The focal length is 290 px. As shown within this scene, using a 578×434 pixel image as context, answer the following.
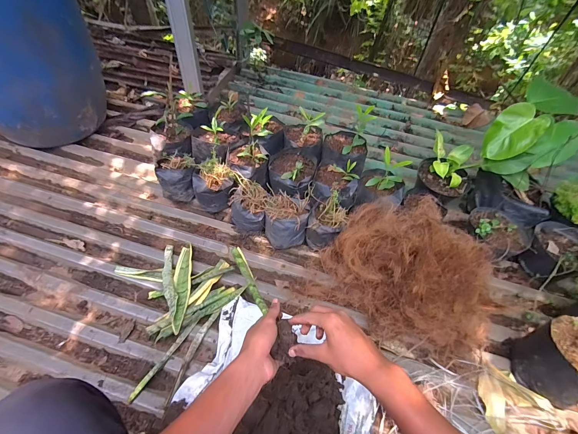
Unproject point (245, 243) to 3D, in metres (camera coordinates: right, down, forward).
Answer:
(-0.136, 0.083, 0.913)

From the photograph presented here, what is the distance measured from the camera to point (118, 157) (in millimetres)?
1091

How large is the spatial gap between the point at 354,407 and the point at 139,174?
99.3 centimetres

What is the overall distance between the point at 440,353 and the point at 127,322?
0.782m

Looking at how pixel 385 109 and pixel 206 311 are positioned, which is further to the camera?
pixel 385 109

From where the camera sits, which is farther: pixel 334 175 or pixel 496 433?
pixel 334 175

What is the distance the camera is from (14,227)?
2.879 feet

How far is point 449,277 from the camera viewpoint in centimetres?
67.7

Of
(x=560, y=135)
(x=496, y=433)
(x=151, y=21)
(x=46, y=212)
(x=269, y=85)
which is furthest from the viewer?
(x=151, y=21)

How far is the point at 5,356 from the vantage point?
0.673 meters

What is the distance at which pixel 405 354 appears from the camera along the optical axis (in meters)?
0.737

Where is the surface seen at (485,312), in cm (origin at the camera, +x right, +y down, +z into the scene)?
(49.2, 23.8, 72.7)

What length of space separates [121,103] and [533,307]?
5.553ft

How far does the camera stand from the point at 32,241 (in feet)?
2.810

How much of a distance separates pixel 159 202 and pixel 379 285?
2.496 ft

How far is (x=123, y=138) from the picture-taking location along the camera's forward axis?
3.854 feet

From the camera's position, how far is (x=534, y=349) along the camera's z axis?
0.668m

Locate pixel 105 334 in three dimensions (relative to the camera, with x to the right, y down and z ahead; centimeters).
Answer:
(-45.1, 29.0, 71.4)

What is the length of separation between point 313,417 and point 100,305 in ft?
1.948

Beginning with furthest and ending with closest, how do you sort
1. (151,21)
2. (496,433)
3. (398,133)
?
(151,21)
(398,133)
(496,433)

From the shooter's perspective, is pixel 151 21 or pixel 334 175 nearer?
pixel 334 175

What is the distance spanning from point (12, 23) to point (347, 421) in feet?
4.466

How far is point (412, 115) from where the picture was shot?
1.408 m
